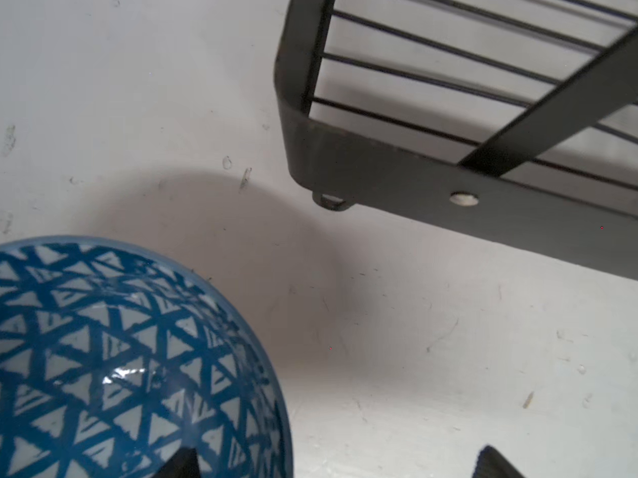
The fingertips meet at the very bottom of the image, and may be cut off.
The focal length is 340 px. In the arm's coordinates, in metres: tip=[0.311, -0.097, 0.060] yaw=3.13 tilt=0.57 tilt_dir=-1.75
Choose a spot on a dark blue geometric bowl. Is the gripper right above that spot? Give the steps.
Dark blue geometric bowl: pixel (64, 358)
Spot straight below the gripper: (317, 406)
Offset right in the picture ≈ -0.093 m
Offset up in the picture ≈ 0.024 m
Picture right, in the arm's axes = (cos(yaw), sin(yaw)) = (cos(3.13), sin(3.13)) = (-1.000, 0.012)
Picture up, in the arm's axes = (-sin(yaw), cos(yaw)) = (-0.012, -1.000)
Move = offset right * picture right + offset up * picture up = -0.093 * (-1.000, 0.012) + 0.024 * (-0.012, -1.000) = (0.093, -0.025) m
Target = tip + move = (0.311, -0.097) + (0.093, -0.025) = (0.404, -0.122) m
Distance to move = sqrt(0.093^2 + (-0.025)^2) = 0.096 m
Lined up (within 0.02 m)? 0.096 >= 0.02, so no
